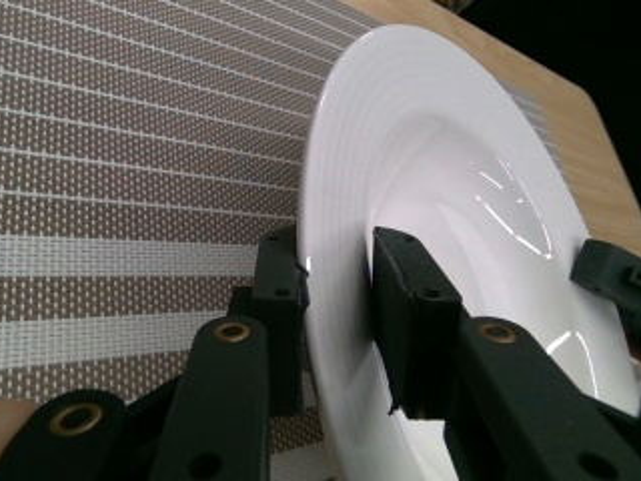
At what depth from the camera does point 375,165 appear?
13.0 centimetres

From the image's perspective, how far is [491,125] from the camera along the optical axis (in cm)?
19.8

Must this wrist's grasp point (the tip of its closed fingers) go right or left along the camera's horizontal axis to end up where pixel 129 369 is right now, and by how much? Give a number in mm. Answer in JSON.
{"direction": "left", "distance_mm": 56}

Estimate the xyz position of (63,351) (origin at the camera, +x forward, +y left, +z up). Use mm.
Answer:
(106, 65, -28)

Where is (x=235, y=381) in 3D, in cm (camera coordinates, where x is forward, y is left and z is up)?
(6.0, 1.2, -2.0)

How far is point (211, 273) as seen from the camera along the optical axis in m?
0.14

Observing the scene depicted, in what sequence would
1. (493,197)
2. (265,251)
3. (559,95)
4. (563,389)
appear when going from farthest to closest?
(559,95), (493,197), (265,251), (563,389)

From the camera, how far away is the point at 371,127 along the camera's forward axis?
0.412 ft

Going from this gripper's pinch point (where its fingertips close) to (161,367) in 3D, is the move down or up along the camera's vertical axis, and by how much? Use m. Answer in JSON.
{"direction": "down", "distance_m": 0.028}

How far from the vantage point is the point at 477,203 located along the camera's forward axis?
20.2 centimetres

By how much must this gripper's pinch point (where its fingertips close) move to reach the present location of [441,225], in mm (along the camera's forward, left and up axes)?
(75, -48, 14)

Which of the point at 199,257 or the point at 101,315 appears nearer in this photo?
the point at 101,315

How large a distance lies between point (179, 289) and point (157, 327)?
0.01m

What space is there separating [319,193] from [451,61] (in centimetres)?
11.6

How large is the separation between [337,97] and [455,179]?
0.336 feet

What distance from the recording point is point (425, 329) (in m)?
0.08

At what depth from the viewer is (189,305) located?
0.13 meters

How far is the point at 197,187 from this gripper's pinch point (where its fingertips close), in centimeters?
6.2

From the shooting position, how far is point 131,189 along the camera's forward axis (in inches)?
5.18

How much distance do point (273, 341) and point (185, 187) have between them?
0.273 ft

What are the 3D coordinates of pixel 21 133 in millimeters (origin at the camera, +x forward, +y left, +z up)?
(117, 84, 30)

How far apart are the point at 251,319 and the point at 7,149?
9.2 centimetres

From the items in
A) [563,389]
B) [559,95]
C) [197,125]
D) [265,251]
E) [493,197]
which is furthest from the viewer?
[559,95]

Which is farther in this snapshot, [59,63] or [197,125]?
[197,125]

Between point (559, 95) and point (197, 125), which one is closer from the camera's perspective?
point (197, 125)

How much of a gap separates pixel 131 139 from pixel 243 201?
43 mm

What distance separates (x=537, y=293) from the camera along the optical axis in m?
0.21
